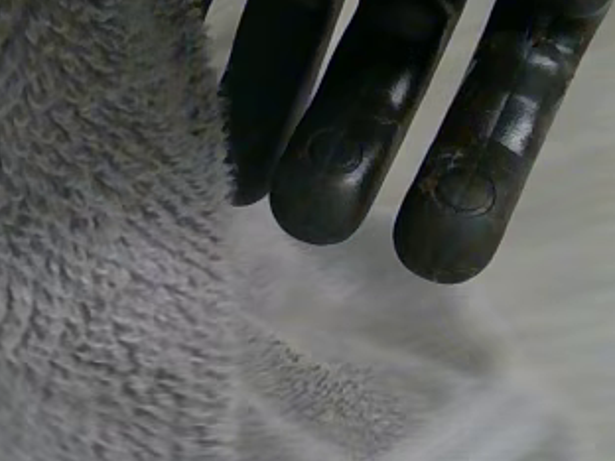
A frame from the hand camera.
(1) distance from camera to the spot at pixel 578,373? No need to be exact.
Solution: In this image, the depth of the spot at pixel 578,373 is roughly 0.54 m.
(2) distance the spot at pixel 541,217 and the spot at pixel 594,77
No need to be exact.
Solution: Going straight from the spot at pixel 541,217 to the spot at pixel 594,77 covers 0.10 m.
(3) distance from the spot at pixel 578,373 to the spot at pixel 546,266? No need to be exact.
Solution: In the real scene, the spot at pixel 578,373 and the spot at pixel 546,266 are separated by 0.07 m, point to point.
